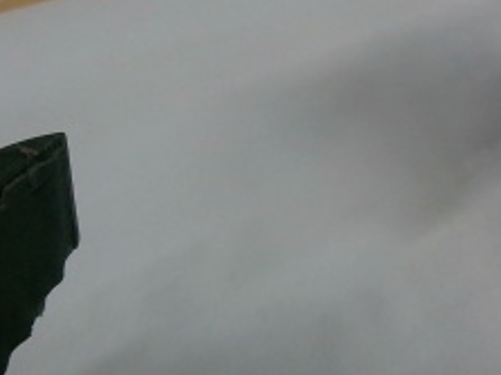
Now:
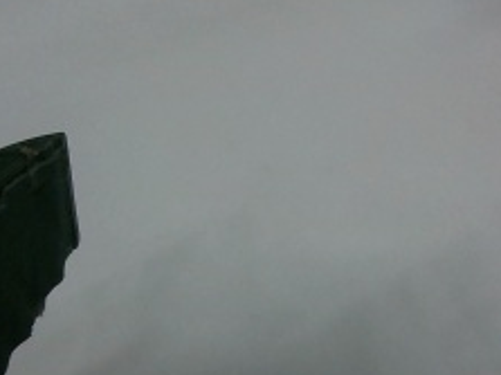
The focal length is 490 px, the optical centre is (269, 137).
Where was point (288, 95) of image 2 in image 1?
[268, 179]
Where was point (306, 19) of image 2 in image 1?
[290, 85]
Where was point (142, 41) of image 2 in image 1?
[119, 107]
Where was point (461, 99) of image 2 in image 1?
[447, 189]
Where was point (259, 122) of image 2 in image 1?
[236, 212]
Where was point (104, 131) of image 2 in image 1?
hidden
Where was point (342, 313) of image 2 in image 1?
out of view
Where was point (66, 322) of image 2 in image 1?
out of view
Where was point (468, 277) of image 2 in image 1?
out of view
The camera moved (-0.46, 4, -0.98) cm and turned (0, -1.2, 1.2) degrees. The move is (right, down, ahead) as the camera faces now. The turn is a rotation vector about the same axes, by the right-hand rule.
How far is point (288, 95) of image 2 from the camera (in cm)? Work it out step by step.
Same point in image 1: (268, 179)
Lens distortion: small
Without the rotation = (268, 179) rotated by (0, 1.2, -1.2) degrees = (279, 179)
Shift in y = 179 - 95 = 84 px
Pixels from centre = 179 - 137 = 42 px
Depth = (focal length * move down - pixels from centre * move ahead) / shift = (490 * 4 - 42 * (-0.98)) / 84 = (1960 - (-41.16)) / 84 = 2001.16 / 84 = 23.8 cm
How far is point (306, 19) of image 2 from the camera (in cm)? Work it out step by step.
Same point in image 1: (290, 85)
Lens distortion: small
Without the rotation = (290, 85) rotated by (0, 1.2, -1.2) degrees = (299, 84)
Shift in y = 84 - 19 = 65 px
Pixels from centre = 84 - 137 = -53 px
Depth = (focal length * move down - pixels from centre * move ahead) / shift = (490 * 4 - (-53) * (-0.98)) / 65 = (1960 - 51.94) / 65 = 1908.06 / 65 = 29.4 cm
